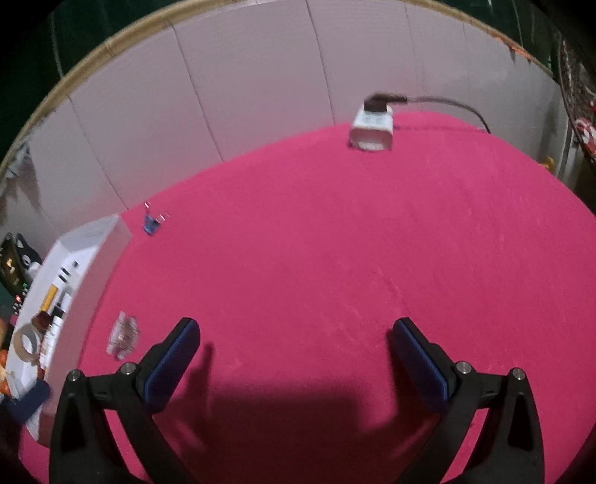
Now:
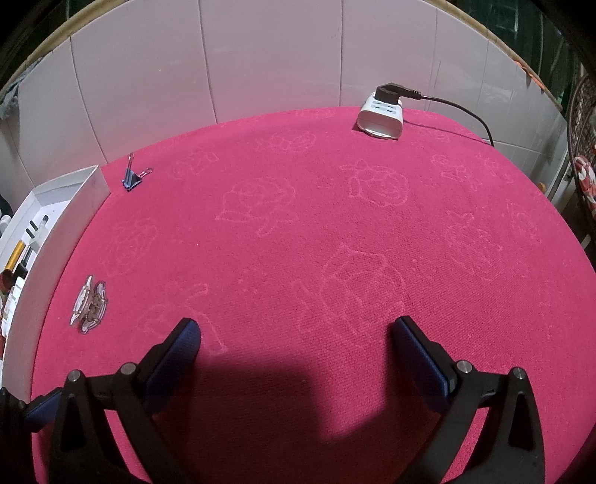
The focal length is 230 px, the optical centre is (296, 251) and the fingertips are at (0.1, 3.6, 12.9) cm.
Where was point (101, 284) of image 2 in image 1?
[132, 318]
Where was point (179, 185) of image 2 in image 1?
[193, 224]
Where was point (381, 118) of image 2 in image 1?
[370, 133]
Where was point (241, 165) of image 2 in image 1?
[245, 199]
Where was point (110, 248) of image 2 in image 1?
[137, 286]
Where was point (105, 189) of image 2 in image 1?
[128, 234]
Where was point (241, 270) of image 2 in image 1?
[250, 295]
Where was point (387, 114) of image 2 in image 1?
[376, 126]
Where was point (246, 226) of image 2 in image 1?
[252, 255]
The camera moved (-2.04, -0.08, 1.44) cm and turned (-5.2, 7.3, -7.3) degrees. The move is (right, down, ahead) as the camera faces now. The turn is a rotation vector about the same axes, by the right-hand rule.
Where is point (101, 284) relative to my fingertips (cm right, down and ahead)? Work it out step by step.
In image 1: (132, 318)
Lens distortion: too large to triangulate
Depth by eye: about 12.7 cm
Right of the camera: about -14.9 cm
Down from the camera: about 2.5 cm
From the fingertips = (right, down, depth) - fingertips = (-14.9, 2.5, 12.7) - (0.1, 3.6, 12.9) = (-15.0, -1.1, -0.2) cm
Would the fingertips close on that exact spot? no
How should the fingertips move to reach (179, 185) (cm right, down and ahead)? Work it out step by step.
In image 1: (193, 224)
Lens distortion: too large to triangulate
Depth by eye: about 19.2 cm
Right of the camera: about -11.2 cm
Down from the camera: about -6.3 cm
From the fingertips = (right, down, depth) - fingertips = (-11.2, -6.3, 19.2) - (0.1, 3.6, 12.9) = (-11.3, -9.9, 6.3) cm
Would the fingertips close on that exact spot? no
